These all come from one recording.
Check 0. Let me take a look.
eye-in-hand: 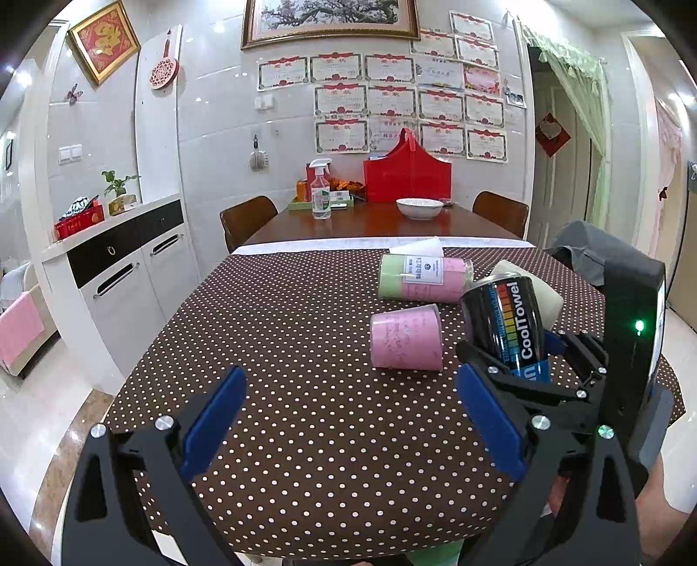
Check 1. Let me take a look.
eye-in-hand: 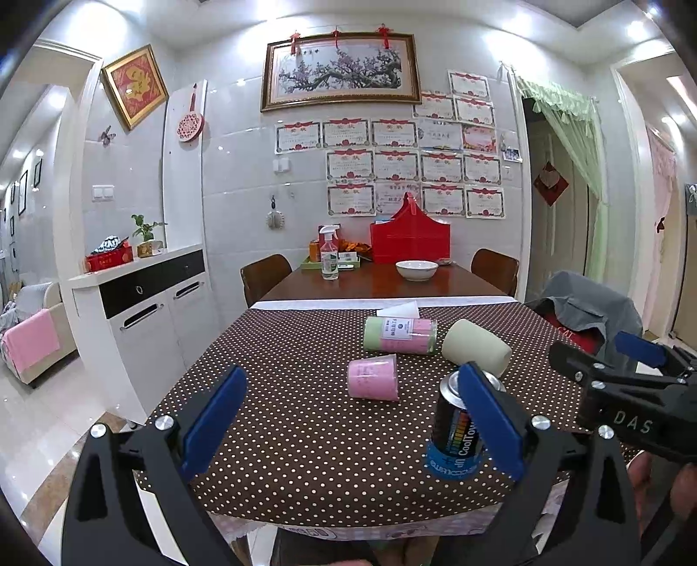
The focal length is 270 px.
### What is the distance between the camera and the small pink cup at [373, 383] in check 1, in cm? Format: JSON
{"estimate_cm": 35}

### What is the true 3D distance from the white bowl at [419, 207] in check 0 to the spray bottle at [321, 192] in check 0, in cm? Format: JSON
{"estimate_cm": 34}

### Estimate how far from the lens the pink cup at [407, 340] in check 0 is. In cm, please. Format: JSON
{"estimate_cm": 24}

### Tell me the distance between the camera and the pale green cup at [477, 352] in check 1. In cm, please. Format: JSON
{"estimate_cm": 38}

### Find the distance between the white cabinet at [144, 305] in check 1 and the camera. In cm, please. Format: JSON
{"estimate_cm": 101}

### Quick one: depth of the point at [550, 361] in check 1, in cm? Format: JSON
{"estimate_cm": 13}

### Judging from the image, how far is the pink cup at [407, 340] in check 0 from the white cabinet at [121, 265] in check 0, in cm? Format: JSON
{"estimate_cm": 123}

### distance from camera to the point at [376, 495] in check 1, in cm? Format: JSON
{"estimate_cm": 21}

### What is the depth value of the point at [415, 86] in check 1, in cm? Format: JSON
{"estimate_cm": 124}

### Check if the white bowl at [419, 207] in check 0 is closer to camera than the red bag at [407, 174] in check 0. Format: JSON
{"estimate": true}

